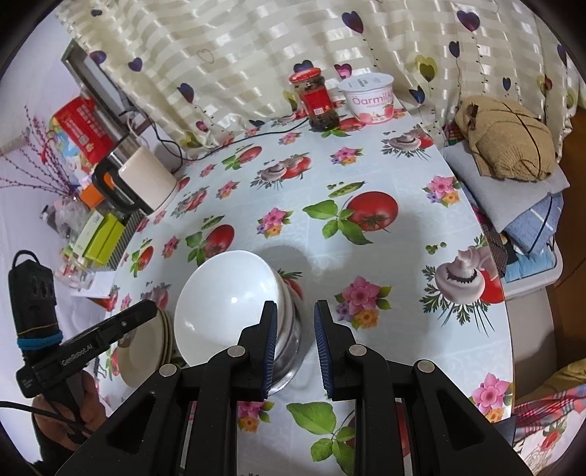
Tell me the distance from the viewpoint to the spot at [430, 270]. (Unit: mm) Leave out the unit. 200
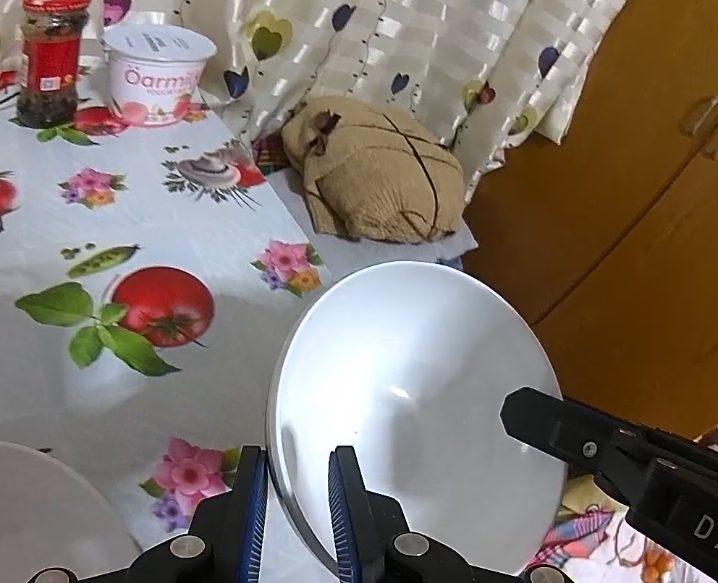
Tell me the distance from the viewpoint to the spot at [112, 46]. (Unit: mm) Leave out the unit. 323
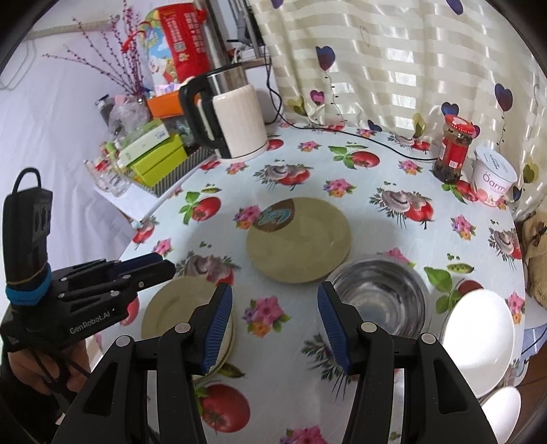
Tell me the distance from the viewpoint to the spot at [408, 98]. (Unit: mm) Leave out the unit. 342
